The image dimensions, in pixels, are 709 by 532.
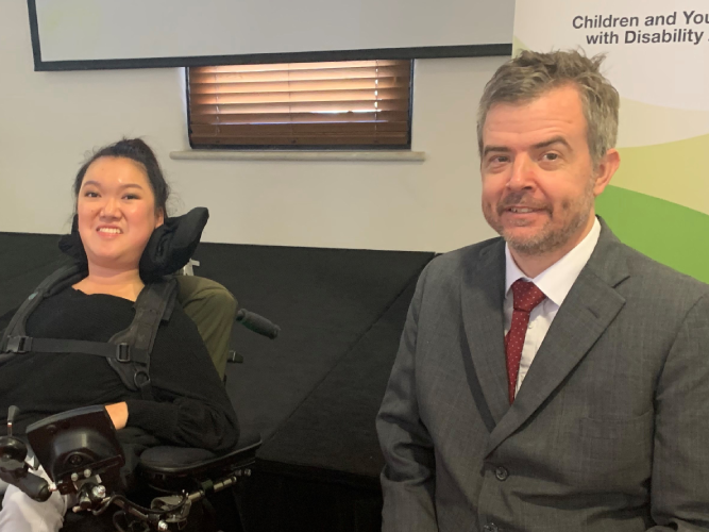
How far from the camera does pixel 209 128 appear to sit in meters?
4.96

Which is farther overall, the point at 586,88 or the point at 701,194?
the point at 701,194

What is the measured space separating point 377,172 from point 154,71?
1831 millimetres

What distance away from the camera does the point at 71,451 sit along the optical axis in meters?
1.16

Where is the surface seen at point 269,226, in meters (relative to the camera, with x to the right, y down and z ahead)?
(-0.64, -0.30, 4.96)

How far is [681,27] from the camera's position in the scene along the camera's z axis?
1.80m

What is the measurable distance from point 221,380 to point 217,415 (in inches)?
9.5

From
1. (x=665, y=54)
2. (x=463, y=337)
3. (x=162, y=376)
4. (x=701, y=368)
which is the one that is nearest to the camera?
(x=701, y=368)

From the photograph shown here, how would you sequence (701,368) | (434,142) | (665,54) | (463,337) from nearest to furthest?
(701,368) → (463,337) → (665,54) → (434,142)

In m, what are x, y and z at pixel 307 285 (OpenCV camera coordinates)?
(-0.29, 0.12, 4.06)

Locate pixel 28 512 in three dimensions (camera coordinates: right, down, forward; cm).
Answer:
(-63, 48, 129)

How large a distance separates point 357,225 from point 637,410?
3.76 meters

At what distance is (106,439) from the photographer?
1187 mm

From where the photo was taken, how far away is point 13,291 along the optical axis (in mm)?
4017

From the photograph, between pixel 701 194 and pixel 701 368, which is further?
pixel 701 194

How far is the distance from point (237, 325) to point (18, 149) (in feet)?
10.3

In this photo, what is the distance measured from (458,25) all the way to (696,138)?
2494mm

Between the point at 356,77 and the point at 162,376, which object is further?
the point at 356,77

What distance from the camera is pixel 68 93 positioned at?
5.14 meters

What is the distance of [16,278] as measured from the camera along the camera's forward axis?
4283 millimetres

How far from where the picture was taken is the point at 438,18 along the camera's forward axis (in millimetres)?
4104

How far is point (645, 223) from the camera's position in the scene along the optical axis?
2.00 metres

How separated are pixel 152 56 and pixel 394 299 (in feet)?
8.55
